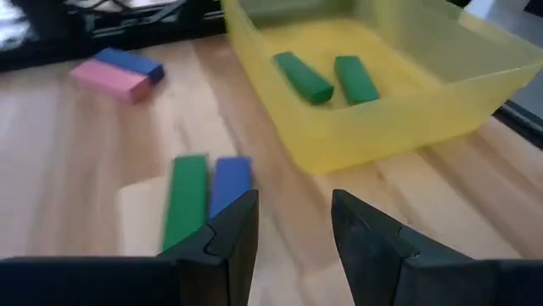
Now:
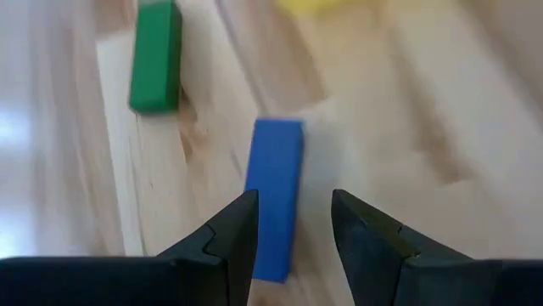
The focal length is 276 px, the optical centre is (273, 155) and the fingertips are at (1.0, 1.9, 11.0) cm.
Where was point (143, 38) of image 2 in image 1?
[179, 191]
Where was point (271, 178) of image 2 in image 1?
out of view
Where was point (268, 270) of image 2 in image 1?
out of view
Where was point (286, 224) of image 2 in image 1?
out of view
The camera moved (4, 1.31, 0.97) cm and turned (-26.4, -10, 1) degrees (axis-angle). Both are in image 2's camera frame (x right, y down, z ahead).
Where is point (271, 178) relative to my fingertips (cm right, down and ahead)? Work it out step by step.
Match in image 1: out of view, so can't triangulate
Depth by eye: about 12.8 cm
Right of the camera = (x - centre x) * depth / focal length = (271 - 273) * 12.8 / 276 = -0.1 cm
Down from the camera = (y - centre y) * depth / focal length = (178 - 155) * 12.8 / 276 = 1.1 cm
From the fingertips = (right, down, depth) - fingertips = (-0.1, 1.1, 12.8) - (1.0, 1.9, 11.0) = (-1.1, -0.8, 1.8) cm
Between the fingers? no
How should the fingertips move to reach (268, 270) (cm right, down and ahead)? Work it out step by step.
Match in image 1: out of view, so can't triangulate
Depth by eye: about 11.7 cm
Right of the camera = (x - centre x) * depth / focal length = (268 - 273) * 11.7 / 276 = -0.2 cm
Down from the camera = (y - centre y) * depth / focal length = (270 - 155) * 11.7 / 276 = 4.9 cm
From the fingertips = (right, down, depth) - fingertips = (-0.2, 4.9, 11.7) - (1.0, 1.9, 11.0) = (-1.2, 3.0, 0.7) cm
Between the fingers? no
